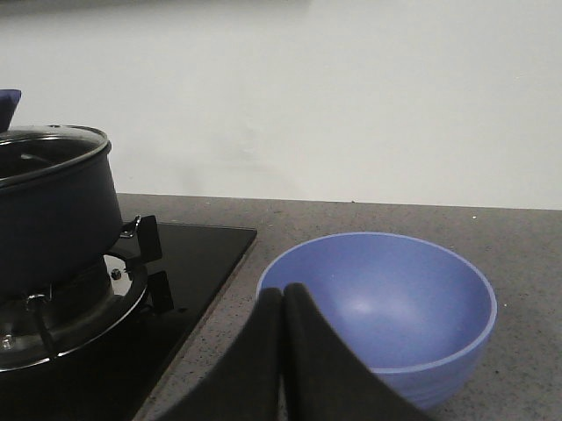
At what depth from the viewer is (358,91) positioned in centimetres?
51.6

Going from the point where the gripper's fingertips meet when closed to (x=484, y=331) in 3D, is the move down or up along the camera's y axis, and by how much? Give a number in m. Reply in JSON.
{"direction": "down", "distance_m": 0.038}

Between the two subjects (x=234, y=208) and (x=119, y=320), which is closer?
(x=119, y=320)

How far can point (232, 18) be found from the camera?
0.518 metres

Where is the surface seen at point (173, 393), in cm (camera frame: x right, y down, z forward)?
(-7.8, 13.5, 30.4)

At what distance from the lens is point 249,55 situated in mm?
530

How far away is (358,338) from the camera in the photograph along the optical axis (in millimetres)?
326

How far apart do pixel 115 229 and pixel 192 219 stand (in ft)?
0.616

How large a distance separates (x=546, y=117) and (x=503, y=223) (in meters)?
0.125

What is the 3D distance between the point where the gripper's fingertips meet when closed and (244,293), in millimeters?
299

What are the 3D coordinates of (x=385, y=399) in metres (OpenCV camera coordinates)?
(0.015, 0.030, 0.065)

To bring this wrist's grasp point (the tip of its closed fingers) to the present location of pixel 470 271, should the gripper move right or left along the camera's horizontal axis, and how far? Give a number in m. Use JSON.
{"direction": "right", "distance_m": 0.124}

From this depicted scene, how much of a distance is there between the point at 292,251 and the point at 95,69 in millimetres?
423

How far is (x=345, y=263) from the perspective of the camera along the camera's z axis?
355 mm

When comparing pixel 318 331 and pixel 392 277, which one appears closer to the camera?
pixel 318 331

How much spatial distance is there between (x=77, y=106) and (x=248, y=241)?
339 mm

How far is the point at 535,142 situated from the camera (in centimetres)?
49.4

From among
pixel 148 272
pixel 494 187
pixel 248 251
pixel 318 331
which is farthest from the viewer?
pixel 494 187

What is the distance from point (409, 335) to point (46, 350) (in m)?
0.271

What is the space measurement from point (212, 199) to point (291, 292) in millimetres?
524

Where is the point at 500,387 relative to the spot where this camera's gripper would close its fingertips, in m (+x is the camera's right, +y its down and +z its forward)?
(0.143, 0.091, 0.170)

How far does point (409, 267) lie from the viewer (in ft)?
1.095

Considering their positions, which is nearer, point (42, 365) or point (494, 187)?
point (42, 365)

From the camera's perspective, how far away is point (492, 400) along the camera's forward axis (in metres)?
0.278

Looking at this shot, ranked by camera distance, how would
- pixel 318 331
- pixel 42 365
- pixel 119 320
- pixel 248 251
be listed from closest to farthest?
1. pixel 318 331
2. pixel 42 365
3. pixel 119 320
4. pixel 248 251

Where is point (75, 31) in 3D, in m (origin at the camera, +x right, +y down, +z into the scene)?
(-0.276, -0.225, 0.572)

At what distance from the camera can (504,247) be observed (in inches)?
17.71
